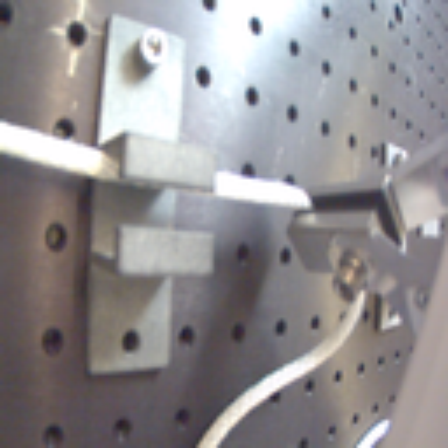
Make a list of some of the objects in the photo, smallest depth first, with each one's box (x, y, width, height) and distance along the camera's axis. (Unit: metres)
- metal mounting bracket: [88, 18, 129, 356]; 0.092 m
- metal screw: [140, 28, 28, 42]; 0.117 m

